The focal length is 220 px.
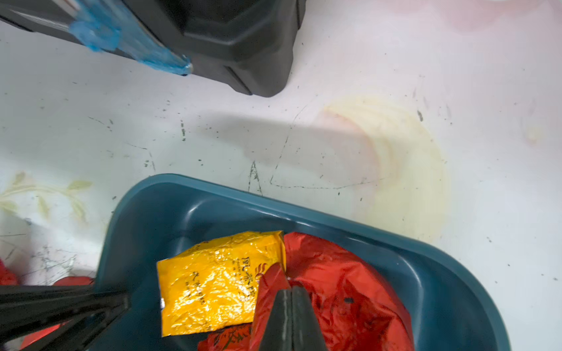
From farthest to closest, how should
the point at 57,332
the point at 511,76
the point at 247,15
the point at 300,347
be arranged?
the point at 511,76 > the point at 57,332 > the point at 247,15 > the point at 300,347

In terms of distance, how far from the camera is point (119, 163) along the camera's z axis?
23.5 centimetres

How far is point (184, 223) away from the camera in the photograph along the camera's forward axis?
0.710 ft

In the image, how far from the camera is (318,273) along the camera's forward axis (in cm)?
12.7

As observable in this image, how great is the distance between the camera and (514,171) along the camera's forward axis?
0.180 metres

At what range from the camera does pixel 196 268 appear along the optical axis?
0.178m

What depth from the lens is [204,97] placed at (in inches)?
8.77

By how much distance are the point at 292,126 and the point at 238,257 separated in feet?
0.380

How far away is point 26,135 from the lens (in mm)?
253

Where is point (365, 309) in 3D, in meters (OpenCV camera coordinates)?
(0.046, 0.067, 0.119)

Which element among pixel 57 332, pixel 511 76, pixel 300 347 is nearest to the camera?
pixel 300 347

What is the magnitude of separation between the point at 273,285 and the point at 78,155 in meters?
0.255

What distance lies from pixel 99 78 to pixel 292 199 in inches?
9.27

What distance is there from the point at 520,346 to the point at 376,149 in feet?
0.619

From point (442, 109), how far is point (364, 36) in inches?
3.62

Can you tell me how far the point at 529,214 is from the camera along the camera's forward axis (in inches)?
6.99

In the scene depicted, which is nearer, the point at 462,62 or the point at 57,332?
the point at 57,332

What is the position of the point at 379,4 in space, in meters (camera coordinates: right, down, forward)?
(0.090, -0.145, 0.200)

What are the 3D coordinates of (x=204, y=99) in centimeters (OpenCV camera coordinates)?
(-7.5, -7.0, 22.3)

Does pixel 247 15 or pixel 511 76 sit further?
pixel 511 76

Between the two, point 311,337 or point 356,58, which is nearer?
point 311,337

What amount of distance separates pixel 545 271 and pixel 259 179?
0.248m

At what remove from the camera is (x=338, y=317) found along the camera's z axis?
0.121m
